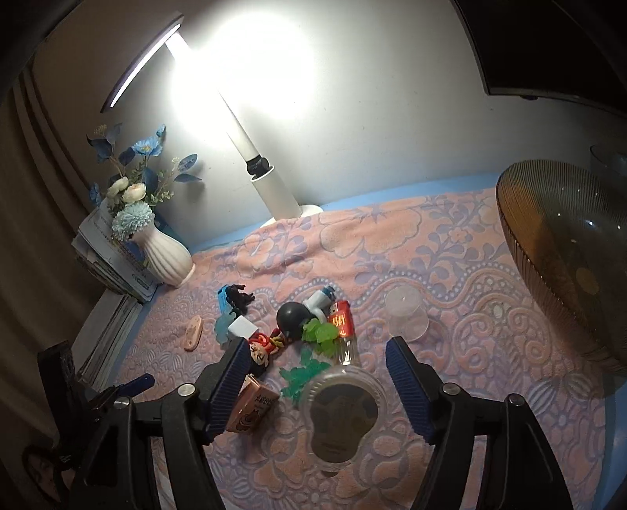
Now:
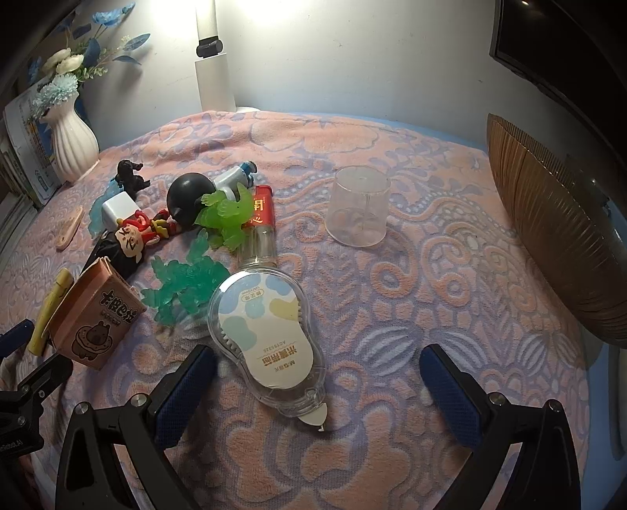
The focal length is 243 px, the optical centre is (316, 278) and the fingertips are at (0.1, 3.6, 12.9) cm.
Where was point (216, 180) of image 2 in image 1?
[308, 303]
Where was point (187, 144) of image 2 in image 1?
[274, 260]
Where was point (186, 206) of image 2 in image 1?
[293, 328]
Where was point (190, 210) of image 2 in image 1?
[296, 331]
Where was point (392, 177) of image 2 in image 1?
[435, 265]
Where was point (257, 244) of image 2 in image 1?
[345, 349]
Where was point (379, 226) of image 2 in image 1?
[424, 320]
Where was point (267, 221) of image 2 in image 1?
[349, 333]
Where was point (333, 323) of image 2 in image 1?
[393, 395]
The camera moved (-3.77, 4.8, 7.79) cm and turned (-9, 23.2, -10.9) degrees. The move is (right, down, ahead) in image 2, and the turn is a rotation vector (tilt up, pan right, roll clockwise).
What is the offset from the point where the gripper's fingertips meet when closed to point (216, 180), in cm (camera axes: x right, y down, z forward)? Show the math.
In image 1: (308, 303)
Lens distortion: too large to triangulate
Estimated depth: about 15.5 cm
Right of the camera: about -7.3 cm
Down from the camera: about -7.1 cm
From the fingertips = (right, down, depth) - fingertips = (-7.3, -7.1, 15.5) - (0.1, 3.6, 12.9) = (-7.4, -10.7, 2.6) cm
Would closing now pinch that exact spot? no
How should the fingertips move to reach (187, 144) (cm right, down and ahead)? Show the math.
In image 1: (274, 260)
Lens distortion: too large to triangulate
Estimated depth: about 21.1 cm
Right of the camera: about -14.3 cm
Down from the camera: about -14.8 cm
From the fingertips = (right, down, depth) - fingertips = (-14.3, -14.8, 21.1) - (0.1, 3.6, 12.9) = (-14.4, -18.4, 8.2) cm
Would closing now pinch that exact spot? no
